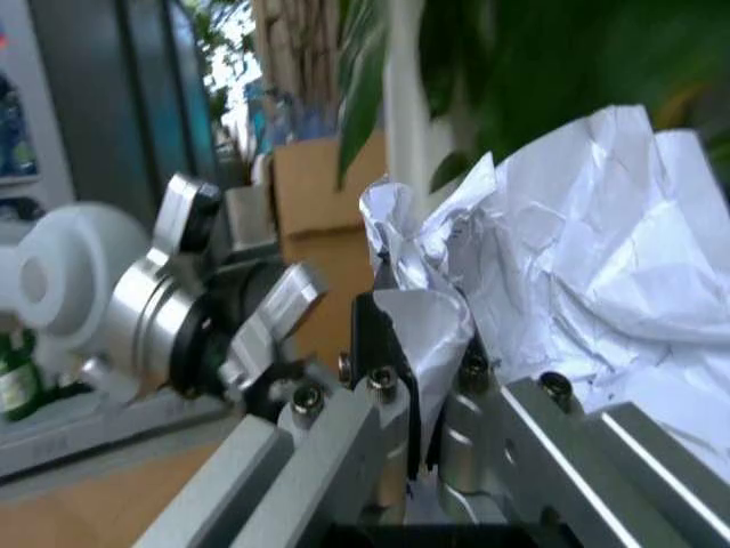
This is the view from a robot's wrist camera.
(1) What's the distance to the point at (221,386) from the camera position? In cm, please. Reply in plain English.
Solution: I'd estimate 28.7 centimeters.
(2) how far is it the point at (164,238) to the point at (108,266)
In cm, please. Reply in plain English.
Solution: The distance is about 4.5 centimeters.
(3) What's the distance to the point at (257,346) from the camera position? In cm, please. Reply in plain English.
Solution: It's 27.4 centimeters away.
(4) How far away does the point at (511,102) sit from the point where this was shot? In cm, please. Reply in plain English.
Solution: Maybe 32.5 centimeters.
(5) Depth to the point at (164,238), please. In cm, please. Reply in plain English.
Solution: Close to 29.6 centimeters.
